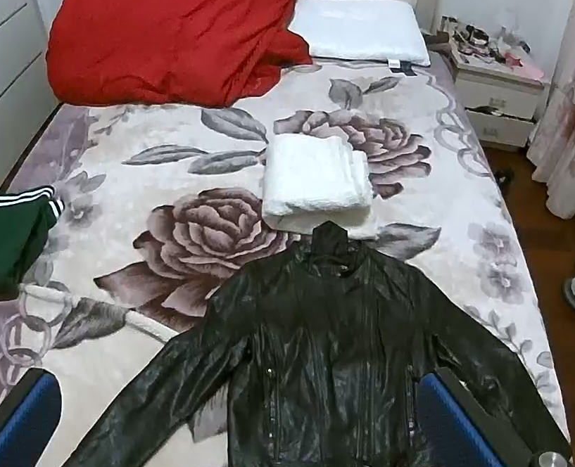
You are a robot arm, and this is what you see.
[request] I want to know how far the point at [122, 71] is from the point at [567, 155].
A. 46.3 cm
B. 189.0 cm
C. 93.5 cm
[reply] B. 189.0 cm
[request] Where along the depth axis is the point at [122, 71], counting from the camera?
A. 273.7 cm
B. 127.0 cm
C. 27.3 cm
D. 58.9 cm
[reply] B. 127.0 cm
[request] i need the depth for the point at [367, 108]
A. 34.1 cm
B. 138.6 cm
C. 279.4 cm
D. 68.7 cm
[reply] B. 138.6 cm
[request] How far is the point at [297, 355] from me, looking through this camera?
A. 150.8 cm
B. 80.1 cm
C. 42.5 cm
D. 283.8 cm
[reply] B. 80.1 cm
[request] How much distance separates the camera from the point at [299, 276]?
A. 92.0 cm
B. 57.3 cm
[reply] A. 92.0 cm
